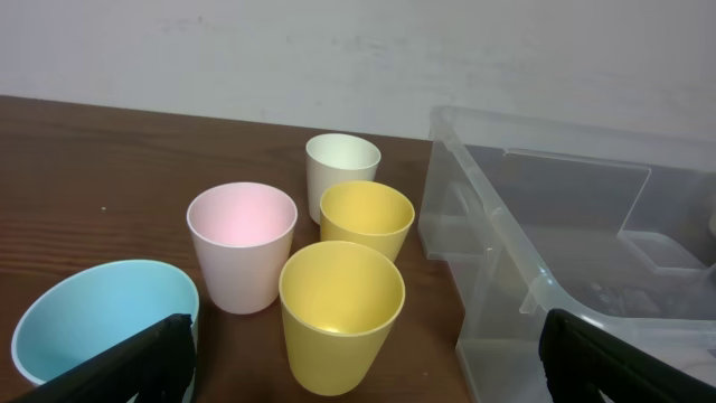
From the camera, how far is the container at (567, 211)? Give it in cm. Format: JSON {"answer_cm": 44.5}
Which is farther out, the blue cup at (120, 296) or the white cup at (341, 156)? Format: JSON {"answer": "white cup"}
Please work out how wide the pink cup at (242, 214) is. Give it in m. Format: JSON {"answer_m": 0.067}
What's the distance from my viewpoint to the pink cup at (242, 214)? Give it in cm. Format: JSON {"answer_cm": 29.4}
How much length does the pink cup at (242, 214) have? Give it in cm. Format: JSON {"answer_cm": 9.7}
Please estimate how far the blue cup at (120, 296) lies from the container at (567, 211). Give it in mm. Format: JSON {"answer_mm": 462}
